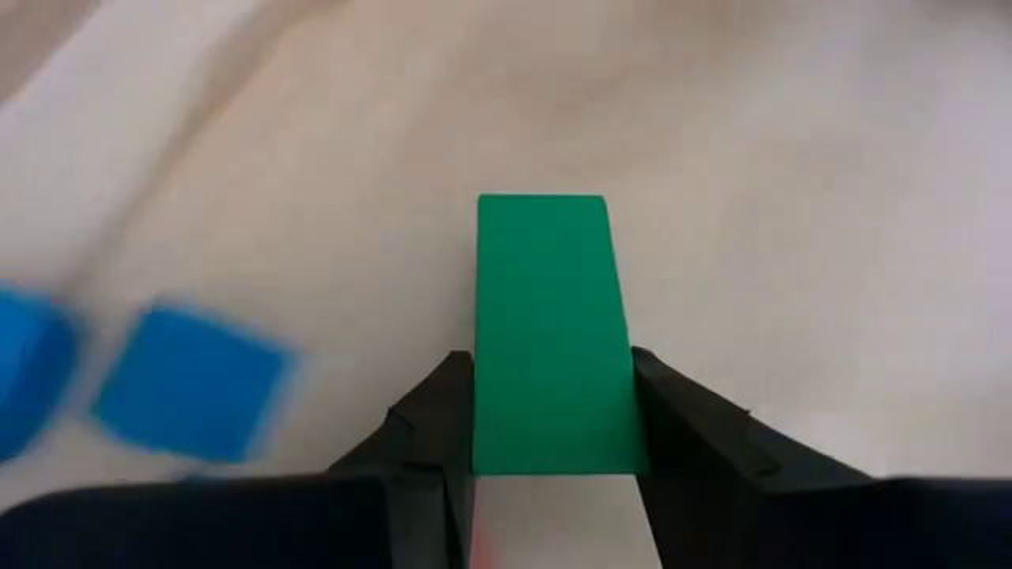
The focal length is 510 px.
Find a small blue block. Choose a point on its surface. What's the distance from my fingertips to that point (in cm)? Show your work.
Where the fingertips would meet: pixel (556, 373), depth ≈ 10.9 cm
Small blue block: pixel (198, 372), depth ≈ 12.5 cm
Ahead = object depth - fingertip depth = 12.5 - 10.9 = 1.6 cm
Right of the fingertips ≈ -8.6 cm
Down from the fingertips ≈ 0.3 cm
Straight-line distance = sqrt(ahead^2 + right^2 + down^2) = sqrt(1.6^2 + (-8.6)^2 + 0.3^2) = 8.8 cm
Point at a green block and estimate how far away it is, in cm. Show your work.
Position in the image: (557, 413)
Opposite edges: (476, 335), (626, 335)
Apparent span = 626 - 476 = 150 px
Real span ≈ 2.8 cm
Distance = focal length * real span / apparent span = 510 * 2.8 / 150 = 9.5 cm
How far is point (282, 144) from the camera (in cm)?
15.3
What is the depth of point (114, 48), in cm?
15.2
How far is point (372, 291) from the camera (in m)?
0.146
